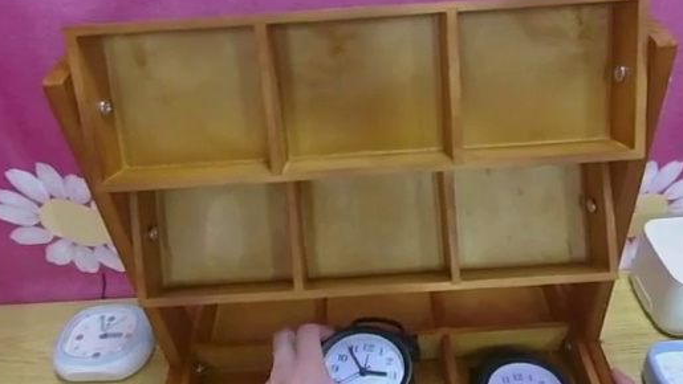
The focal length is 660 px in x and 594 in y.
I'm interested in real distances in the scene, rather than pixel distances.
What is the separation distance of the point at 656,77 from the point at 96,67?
398 mm

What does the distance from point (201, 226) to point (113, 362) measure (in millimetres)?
219

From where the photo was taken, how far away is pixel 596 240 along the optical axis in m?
0.566

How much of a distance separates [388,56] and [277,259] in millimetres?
227

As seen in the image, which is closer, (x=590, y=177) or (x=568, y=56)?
(x=568, y=56)

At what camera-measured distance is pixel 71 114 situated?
1.496 ft

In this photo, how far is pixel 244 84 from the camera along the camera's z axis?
49.6cm

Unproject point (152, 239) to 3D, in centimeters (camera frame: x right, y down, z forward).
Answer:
(-16.0, 4.4, 57.4)

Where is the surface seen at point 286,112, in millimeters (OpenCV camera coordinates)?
(-43, -69, 509)

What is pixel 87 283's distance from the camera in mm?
814

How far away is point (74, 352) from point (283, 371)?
293 mm

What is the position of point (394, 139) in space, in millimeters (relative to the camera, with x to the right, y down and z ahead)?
(42, -46, 519)

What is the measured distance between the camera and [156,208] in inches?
23.42

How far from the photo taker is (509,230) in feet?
1.924

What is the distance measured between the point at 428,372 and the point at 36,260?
468 mm

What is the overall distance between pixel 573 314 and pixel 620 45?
31.7 cm

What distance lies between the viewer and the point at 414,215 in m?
0.587

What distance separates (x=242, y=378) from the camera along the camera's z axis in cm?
70.3

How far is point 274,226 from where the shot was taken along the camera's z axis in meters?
0.597
